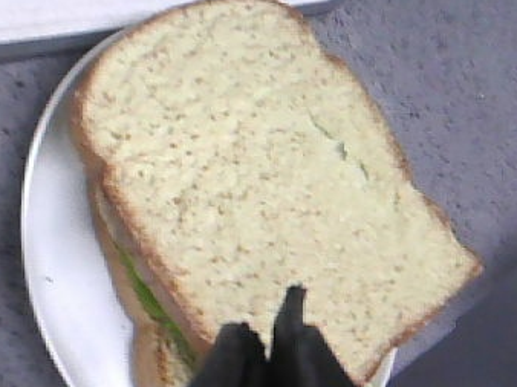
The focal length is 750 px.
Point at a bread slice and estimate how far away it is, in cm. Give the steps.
Location: (245, 164)
Endpoints: (129, 31), (386, 352)
Size in the image = √((386 - 129)² + (352 - 31)²) = 411 px
Physical size ≈ 13.9 cm
Distance from the camera = focal length × physical size / size in the image = 750 × 13.9 / 411 = 25.4 cm
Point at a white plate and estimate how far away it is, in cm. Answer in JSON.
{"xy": [86, 329], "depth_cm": 25.9}
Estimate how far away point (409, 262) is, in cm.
27.4
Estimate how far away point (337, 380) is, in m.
0.102
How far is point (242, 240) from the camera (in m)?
0.245
